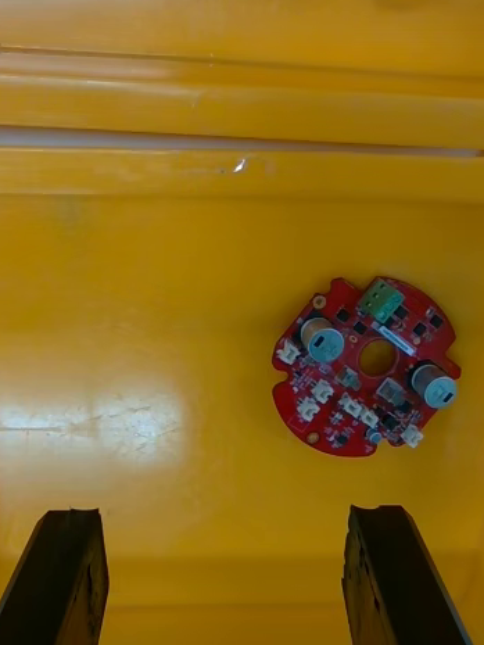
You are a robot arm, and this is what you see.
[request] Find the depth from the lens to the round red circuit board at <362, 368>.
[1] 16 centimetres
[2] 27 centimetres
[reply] 2
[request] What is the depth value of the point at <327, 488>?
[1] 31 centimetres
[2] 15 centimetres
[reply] 1
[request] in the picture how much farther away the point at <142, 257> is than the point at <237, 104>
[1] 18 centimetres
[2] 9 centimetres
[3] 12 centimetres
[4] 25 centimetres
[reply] 2
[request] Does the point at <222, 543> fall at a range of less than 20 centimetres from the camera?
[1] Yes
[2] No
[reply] 2
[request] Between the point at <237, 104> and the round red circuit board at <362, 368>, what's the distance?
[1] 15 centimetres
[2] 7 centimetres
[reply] 1
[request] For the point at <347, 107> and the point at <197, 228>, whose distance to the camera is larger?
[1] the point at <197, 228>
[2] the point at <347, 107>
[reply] 1
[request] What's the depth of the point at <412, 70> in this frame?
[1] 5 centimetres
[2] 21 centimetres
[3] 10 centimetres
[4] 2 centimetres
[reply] 2
